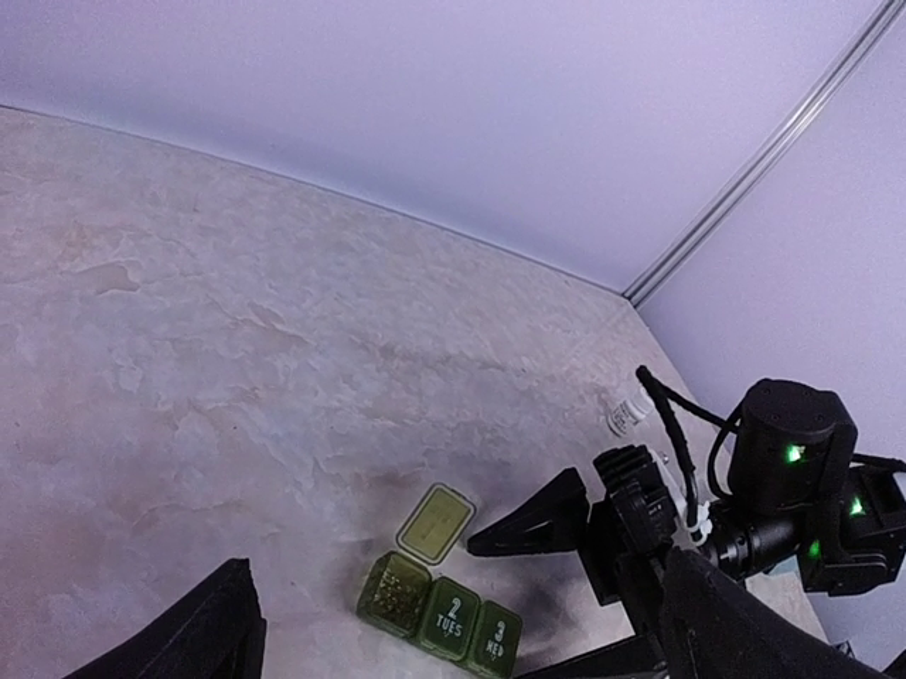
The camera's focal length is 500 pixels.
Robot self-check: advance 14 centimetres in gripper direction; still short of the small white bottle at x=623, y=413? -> yes
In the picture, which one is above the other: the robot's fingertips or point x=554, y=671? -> the robot's fingertips
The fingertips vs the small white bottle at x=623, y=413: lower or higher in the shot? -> lower
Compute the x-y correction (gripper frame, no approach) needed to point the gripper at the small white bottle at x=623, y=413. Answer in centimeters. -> right: 17.4 centimetres / down: 19.7 centimetres
